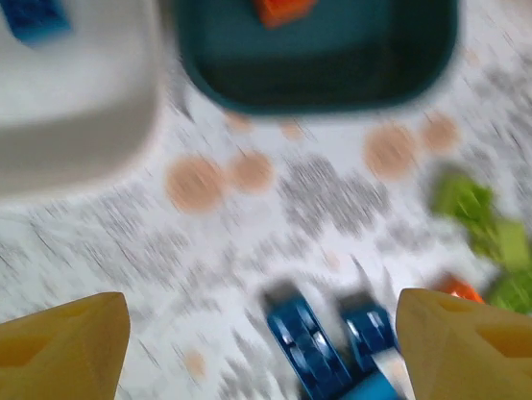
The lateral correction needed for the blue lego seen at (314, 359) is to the right.
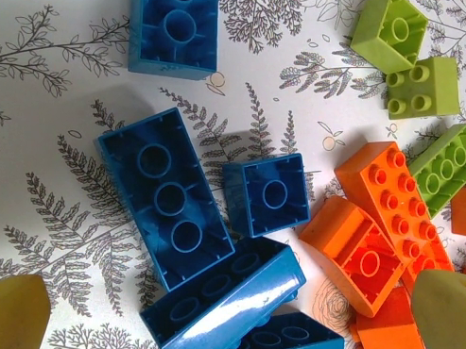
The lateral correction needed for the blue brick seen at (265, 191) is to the right.
